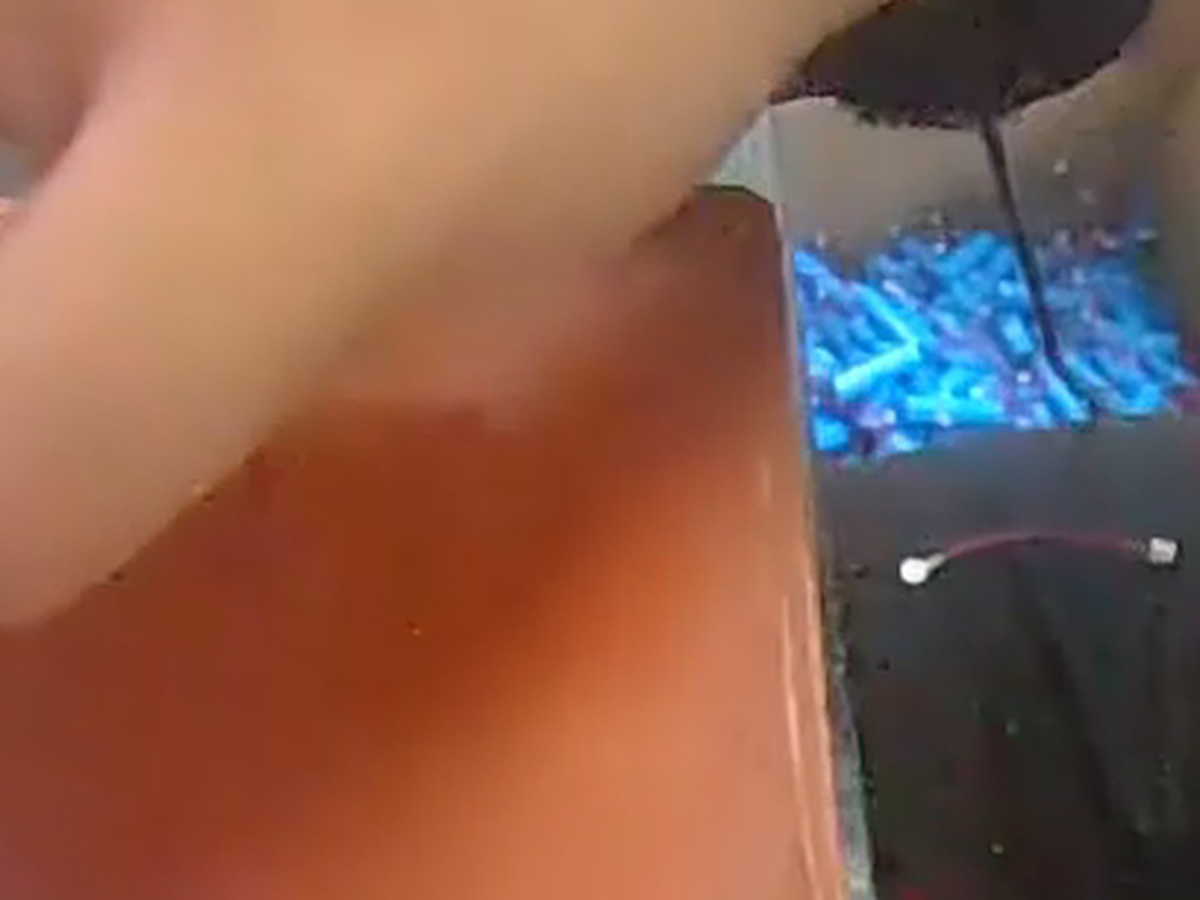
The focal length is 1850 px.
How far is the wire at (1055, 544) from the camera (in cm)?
41.5
